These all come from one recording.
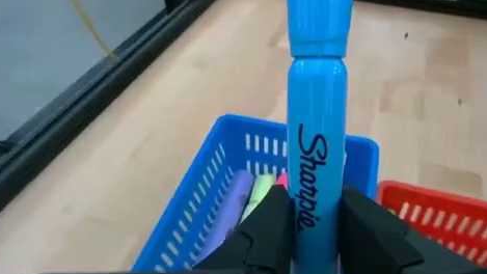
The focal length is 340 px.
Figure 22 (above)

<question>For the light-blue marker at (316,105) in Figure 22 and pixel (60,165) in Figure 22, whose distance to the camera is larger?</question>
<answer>Pixel (60,165) in Figure 22.</answer>
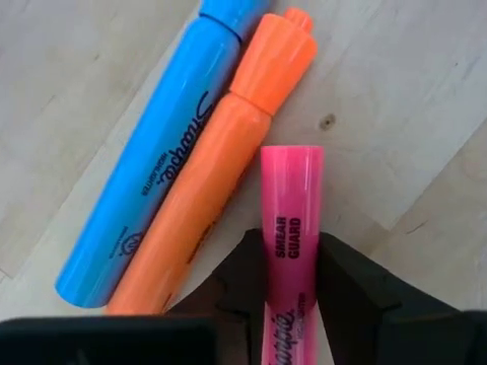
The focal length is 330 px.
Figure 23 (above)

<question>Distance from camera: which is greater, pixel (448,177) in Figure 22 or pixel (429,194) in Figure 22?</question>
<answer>Pixel (448,177) in Figure 22.</answer>
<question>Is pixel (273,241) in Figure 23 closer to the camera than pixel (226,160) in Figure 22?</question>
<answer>Yep.</answer>
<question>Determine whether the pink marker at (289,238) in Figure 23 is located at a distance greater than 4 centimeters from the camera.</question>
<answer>Yep.</answer>
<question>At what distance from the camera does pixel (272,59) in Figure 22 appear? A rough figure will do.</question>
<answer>38 centimeters.</answer>
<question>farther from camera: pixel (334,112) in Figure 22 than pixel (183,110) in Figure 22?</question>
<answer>Nope.</answer>
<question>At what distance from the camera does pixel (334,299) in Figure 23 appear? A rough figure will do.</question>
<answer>8 centimeters.</answer>
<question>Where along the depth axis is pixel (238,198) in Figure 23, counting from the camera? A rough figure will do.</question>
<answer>10 centimeters.</answer>
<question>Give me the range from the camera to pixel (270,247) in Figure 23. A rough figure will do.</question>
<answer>9 centimeters.</answer>
